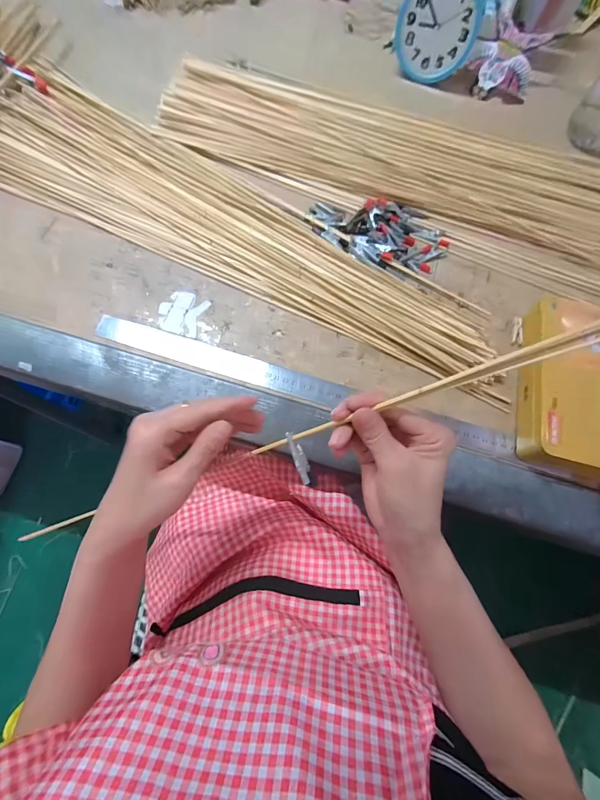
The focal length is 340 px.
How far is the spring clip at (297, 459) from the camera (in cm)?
26.7
